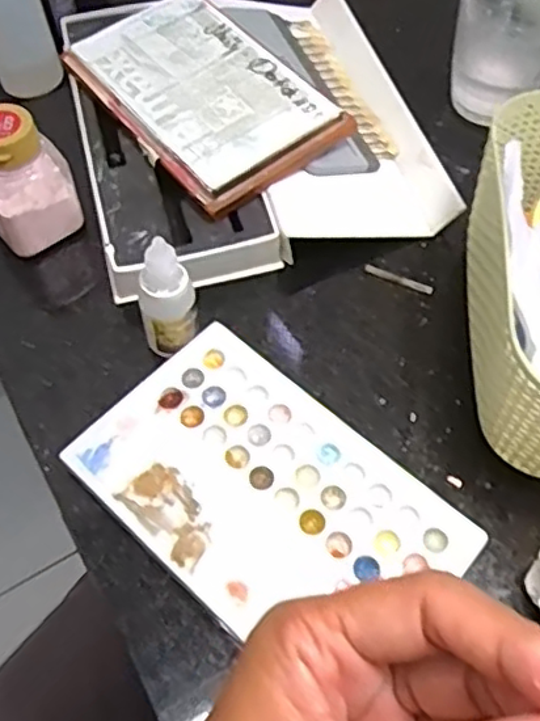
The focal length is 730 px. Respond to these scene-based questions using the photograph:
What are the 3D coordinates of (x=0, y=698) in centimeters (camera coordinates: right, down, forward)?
(-19.1, 23.8, 54.4)

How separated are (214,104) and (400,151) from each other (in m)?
0.11

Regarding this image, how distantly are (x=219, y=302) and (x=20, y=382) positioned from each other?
105 millimetres

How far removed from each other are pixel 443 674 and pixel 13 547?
1261mm

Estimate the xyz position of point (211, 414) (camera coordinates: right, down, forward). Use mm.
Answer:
(-26, 23, 325)

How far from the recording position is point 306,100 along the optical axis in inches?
14.87

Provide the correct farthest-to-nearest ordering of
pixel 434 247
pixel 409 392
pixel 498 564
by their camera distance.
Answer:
pixel 434 247 > pixel 409 392 > pixel 498 564

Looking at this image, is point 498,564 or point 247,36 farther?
point 247,36

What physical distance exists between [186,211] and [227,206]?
23 mm

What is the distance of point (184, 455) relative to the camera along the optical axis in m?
0.31

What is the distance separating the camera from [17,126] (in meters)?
0.33

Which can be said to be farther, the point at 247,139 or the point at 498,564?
the point at 247,139

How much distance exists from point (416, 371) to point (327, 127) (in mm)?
136

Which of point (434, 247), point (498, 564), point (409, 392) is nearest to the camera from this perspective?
point (498, 564)

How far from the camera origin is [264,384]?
1.088ft

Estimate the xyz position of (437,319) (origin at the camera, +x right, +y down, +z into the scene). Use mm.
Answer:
(83, -21, 361)

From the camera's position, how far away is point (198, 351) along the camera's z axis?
13.36 inches

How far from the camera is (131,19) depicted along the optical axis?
41.5 cm

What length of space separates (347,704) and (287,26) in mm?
405

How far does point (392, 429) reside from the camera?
33.3cm

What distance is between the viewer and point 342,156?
0.39 metres

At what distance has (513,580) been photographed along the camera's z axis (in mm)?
302

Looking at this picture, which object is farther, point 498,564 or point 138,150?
point 138,150
